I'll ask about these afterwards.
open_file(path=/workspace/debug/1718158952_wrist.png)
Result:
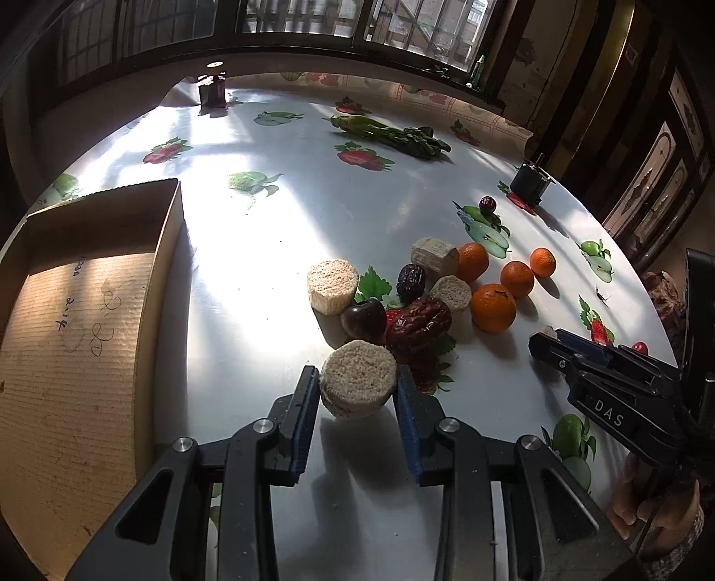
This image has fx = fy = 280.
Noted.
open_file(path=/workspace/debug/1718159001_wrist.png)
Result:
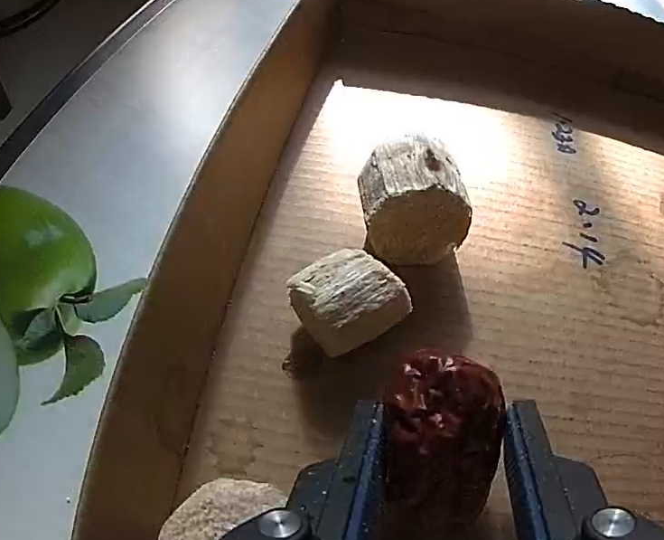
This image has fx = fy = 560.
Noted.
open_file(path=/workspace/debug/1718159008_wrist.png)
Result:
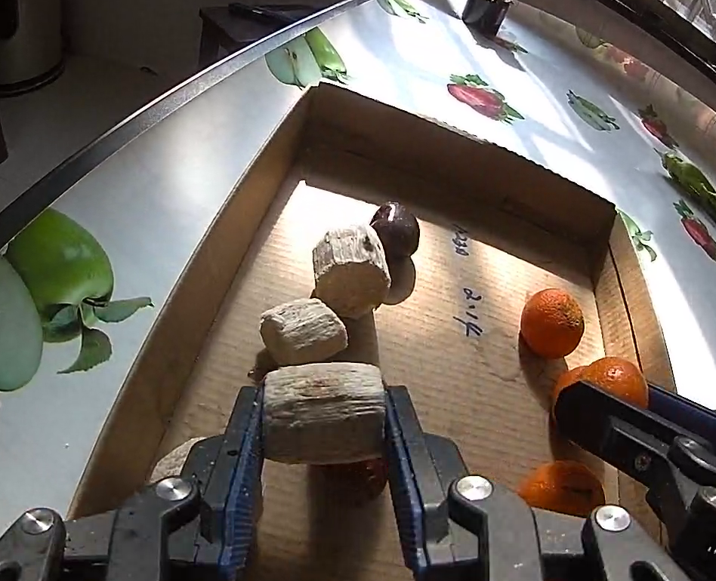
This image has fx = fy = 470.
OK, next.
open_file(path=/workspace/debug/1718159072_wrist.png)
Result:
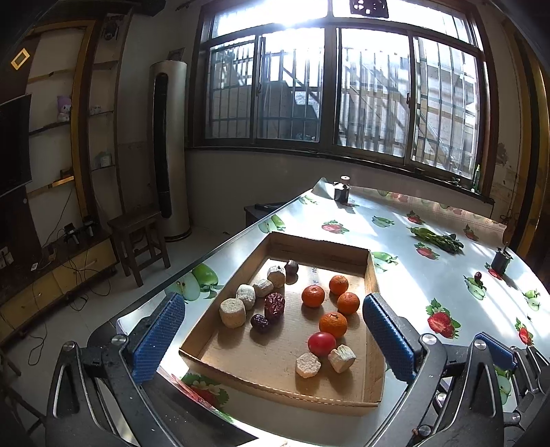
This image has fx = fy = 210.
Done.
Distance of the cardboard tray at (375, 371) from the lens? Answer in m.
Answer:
0.172 metres.
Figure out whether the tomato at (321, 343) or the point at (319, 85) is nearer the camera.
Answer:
The tomato at (321, 343).
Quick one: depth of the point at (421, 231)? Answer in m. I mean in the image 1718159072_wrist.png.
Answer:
0.509 metres.
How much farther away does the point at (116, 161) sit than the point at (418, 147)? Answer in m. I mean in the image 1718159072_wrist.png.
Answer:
0.199 metres.
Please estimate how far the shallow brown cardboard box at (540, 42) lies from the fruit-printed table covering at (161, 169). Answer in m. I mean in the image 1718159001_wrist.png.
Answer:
0.158 metres.
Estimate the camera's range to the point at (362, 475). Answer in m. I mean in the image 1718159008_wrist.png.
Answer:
0.150 metres.
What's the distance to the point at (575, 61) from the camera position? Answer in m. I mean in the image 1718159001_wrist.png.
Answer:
0.208 metres.
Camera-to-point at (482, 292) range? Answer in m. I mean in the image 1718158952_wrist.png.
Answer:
0.176 metres.
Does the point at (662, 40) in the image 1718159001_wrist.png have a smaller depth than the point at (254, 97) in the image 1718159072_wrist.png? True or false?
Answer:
True.
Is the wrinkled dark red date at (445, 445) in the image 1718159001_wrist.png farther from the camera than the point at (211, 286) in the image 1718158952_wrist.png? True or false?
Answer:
False.
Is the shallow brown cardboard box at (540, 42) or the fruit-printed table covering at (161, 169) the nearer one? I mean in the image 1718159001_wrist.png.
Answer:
The fruit-printed table covering.
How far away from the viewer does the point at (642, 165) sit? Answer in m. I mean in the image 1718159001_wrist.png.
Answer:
0.187 metres.
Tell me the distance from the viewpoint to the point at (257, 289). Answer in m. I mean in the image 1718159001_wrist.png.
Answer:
0.157 metres.
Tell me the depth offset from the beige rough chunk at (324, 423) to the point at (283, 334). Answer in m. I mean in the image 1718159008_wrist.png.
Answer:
0.044 metres.
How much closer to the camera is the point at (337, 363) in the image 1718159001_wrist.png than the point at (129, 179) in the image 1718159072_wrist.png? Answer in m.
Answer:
1.358 metres.
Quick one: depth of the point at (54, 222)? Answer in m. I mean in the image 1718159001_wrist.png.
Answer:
0.154 metres.
